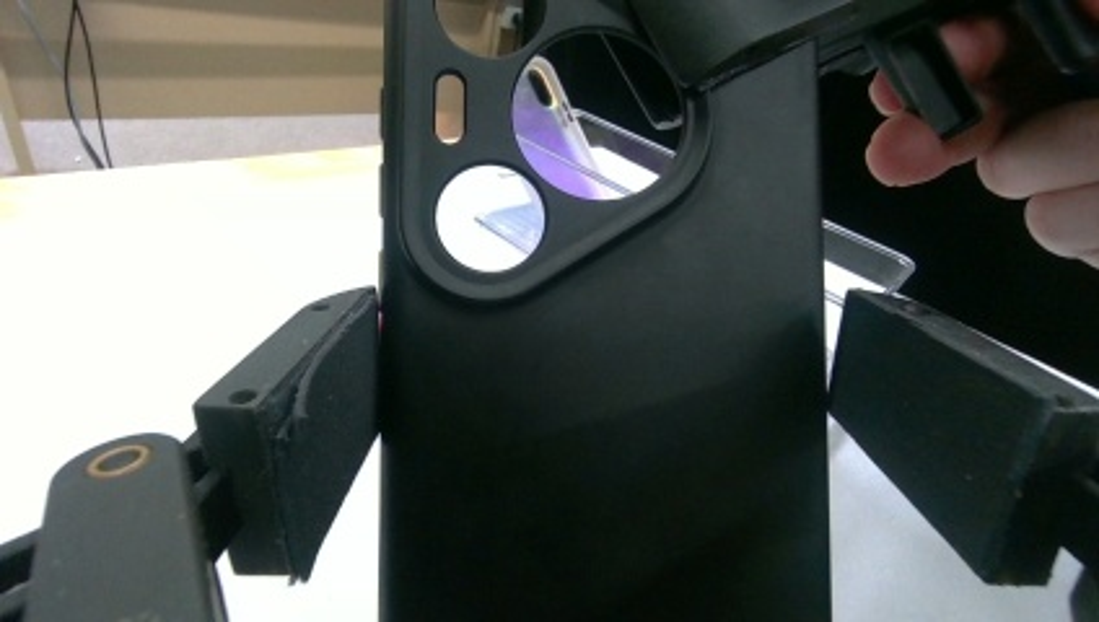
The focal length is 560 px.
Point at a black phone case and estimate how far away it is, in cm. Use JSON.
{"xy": [605, 452], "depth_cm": 8.4}
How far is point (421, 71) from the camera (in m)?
0.097
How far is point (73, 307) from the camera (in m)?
0.252
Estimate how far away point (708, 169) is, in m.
0.092
